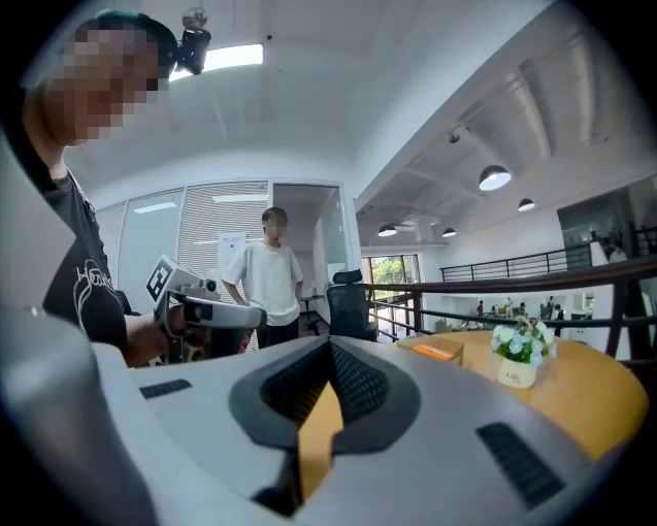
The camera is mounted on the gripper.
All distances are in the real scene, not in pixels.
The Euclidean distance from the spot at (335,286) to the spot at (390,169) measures 1.22 meters.
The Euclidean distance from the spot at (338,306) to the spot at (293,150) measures 1.85 meters.
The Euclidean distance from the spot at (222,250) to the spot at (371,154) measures 1.73 meters.
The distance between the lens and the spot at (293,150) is 1.58 meters.
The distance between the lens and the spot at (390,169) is 1.19 meters.
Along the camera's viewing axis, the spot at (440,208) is 4.11 meters out.
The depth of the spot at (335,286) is 1.57 meters.
